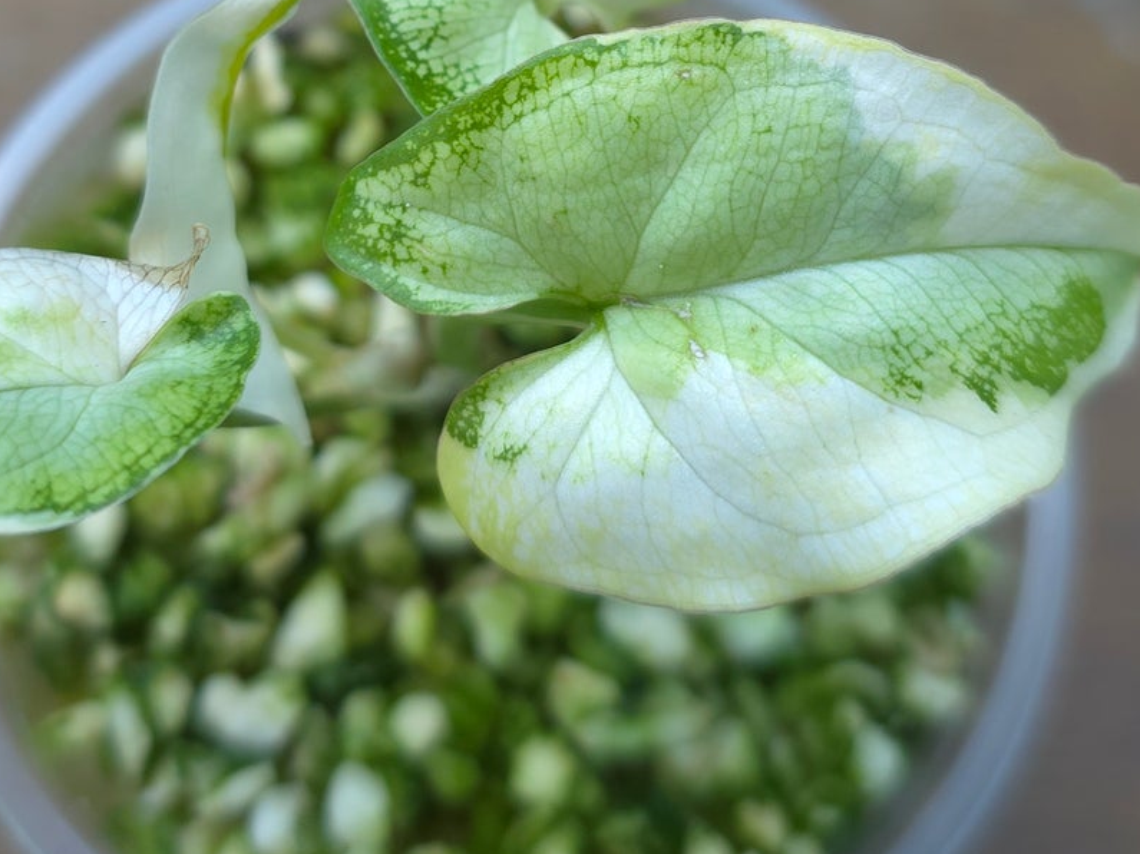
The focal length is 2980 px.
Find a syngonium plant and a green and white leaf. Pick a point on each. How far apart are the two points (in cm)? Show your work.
Syngonium plant: at (534, 169), depth ≈ 17.8 cm
Green and white leaf: at (749, 305), depth ≈ 18.4 cm
Gap in the image plane ≈ 1.6 cm
Depth gap = 18.4 - 17.8 = 0.6 cm
Straight-line distance = √(gap in the image plane² + depth gap²) = √(1.6² + 0.6²) = 1.7 cm
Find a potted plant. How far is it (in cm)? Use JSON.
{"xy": [476, 384], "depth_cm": 18.4}
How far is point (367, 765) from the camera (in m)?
0.232
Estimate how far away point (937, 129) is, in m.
0.180
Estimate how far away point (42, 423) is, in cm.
17.5
